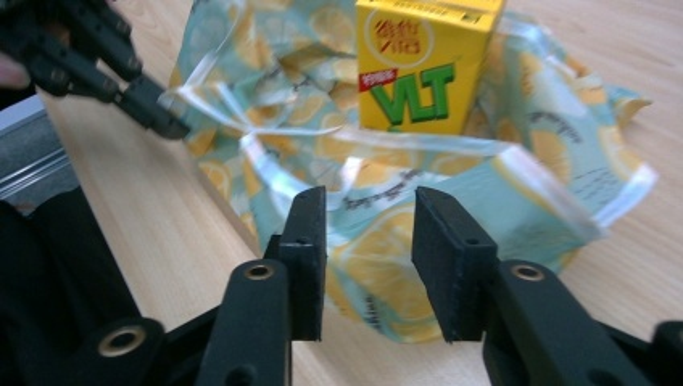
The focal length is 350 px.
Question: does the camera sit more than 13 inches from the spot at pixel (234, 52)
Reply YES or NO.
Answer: NO

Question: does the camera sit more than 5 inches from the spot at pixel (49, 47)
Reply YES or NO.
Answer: YES

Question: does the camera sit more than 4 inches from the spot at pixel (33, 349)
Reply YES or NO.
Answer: YES

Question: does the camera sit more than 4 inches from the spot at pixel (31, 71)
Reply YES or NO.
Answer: YES

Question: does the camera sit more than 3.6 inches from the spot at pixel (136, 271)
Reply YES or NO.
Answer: YES

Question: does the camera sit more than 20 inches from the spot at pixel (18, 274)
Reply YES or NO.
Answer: NO

